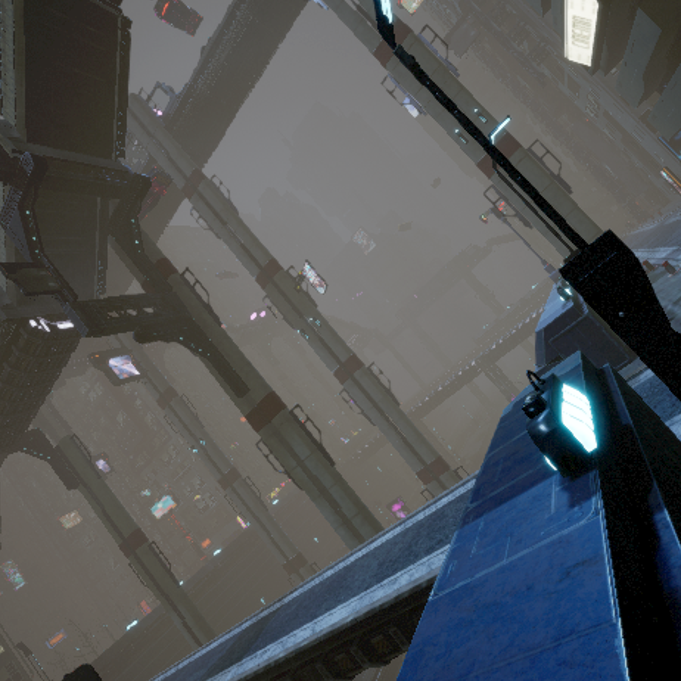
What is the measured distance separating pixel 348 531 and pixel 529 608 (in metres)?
21.7

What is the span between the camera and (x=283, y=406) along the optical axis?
75.5 ft

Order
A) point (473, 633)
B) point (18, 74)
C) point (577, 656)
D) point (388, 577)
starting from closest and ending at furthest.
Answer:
1. point (577, 656)
2. point (473, 633)
3. point (388, 577)
4. point (18, 74)

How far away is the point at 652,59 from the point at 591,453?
31759mm

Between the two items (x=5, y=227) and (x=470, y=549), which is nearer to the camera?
(x=470, y=549)

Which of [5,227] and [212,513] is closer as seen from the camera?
[5,227]

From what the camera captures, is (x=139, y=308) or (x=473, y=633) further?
(x=139, y=308)

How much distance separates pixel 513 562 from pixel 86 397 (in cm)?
8171

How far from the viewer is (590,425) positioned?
10.7ft

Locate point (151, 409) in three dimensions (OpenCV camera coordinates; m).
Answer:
(-28.49, 10.52, 69.10)

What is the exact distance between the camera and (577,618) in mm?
1784

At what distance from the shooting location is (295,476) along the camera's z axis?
2298 cm

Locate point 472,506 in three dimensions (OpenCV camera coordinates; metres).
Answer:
(1.09, 1.39, 3.85)

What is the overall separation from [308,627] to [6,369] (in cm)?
2109

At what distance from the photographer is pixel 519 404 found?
20.2 feet

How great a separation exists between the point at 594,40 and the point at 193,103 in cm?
2655

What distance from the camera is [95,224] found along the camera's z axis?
24.2 m

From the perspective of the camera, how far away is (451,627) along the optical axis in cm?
236

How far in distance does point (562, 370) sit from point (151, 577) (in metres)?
31.7

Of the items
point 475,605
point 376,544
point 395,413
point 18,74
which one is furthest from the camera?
point 395,413

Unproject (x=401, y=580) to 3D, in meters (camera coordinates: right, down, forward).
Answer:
(1.30, 5.14, 9.68)

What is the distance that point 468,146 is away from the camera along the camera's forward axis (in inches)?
1091

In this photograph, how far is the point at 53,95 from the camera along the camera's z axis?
19899 mm
